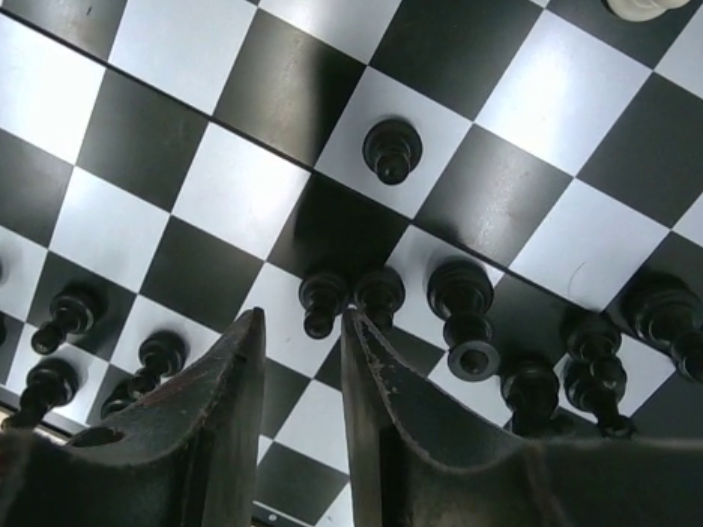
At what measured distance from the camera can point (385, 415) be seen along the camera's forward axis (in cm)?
8.5

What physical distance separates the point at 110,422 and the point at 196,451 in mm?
19

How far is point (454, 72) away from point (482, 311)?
65 mm

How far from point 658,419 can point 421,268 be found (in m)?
0.094

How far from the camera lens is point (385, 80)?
0.151 meters

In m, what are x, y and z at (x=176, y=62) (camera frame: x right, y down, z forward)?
(-0.047, -0.054, 0.153)

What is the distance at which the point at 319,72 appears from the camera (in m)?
0.152

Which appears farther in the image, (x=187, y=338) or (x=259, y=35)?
(x=187, y=338)

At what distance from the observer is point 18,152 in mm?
167

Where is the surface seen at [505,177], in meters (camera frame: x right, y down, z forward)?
(0.042, -0.023, 0.161)

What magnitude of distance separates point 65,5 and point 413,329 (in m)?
0.135

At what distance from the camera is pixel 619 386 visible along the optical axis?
161 mm

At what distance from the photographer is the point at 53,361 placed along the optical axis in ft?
0.656

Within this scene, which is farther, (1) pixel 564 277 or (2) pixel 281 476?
(2) pixel 281 476

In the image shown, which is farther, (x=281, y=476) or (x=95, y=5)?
(x=281, y=476)

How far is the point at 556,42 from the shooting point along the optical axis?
0.145 metres

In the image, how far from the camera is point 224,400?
88 mm

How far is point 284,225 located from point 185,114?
0.137 feet

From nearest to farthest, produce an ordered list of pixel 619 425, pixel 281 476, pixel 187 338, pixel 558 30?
pixel 558 30, pixel 619 425, pixel 187 338, pixel 281 476

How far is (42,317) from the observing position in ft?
0.633

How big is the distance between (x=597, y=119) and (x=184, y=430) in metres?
0.128

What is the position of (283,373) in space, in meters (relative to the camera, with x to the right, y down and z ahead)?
(-0.023, 0.036, 0.195)

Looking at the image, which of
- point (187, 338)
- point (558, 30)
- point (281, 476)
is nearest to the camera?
point (558, 30)
